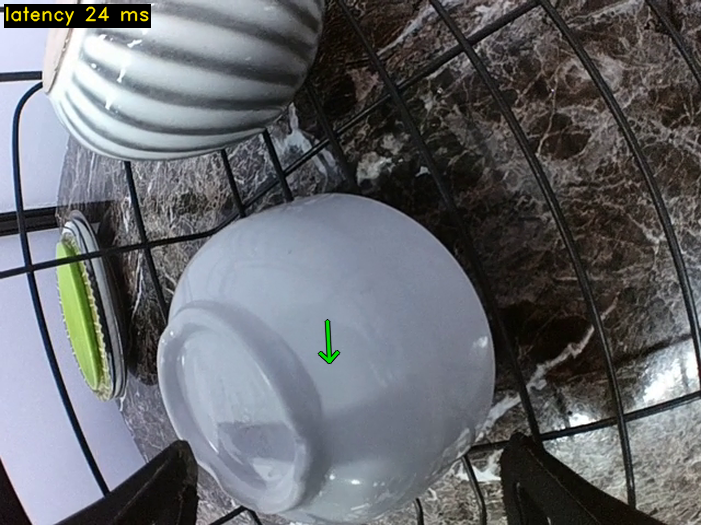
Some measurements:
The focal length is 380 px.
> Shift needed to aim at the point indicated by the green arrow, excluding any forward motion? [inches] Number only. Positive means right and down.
[-0.2, -1.5]
